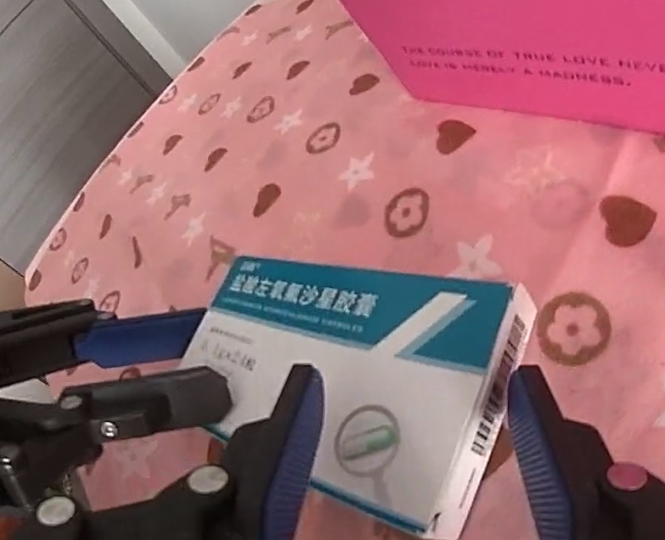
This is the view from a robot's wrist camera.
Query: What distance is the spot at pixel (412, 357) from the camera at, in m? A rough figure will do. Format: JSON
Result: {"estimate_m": 0.13}
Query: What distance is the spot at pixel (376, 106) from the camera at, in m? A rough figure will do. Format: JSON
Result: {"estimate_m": 0.24}
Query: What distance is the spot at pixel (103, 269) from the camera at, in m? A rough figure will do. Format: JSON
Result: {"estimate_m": 0.32}
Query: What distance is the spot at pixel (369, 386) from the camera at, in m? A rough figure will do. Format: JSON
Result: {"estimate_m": 0.13}
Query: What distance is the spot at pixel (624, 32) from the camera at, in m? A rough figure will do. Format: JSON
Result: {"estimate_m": 0.11}
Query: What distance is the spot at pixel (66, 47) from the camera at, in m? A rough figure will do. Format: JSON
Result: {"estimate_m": 1.17}
